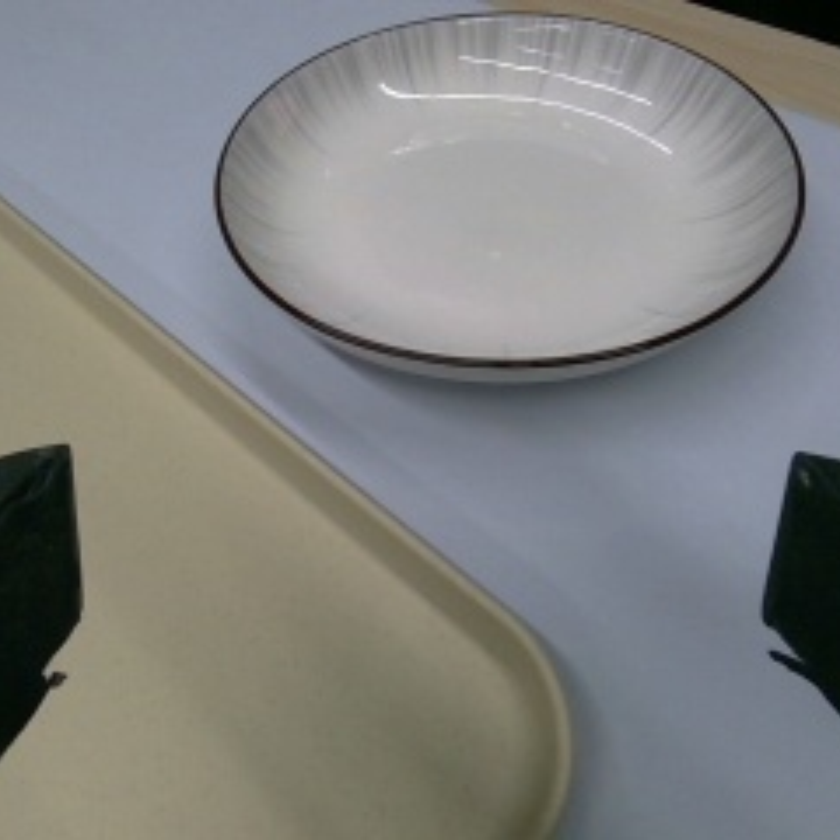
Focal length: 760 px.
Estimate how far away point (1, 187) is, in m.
0.31
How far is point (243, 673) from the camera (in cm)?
17.9
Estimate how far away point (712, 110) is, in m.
0.26
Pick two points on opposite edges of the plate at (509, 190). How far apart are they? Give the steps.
Physical size ≈ 17.5 cm
Edge pixels: (215, 197), (803, 197)
Apparent size = 803 − 215 = 588 px
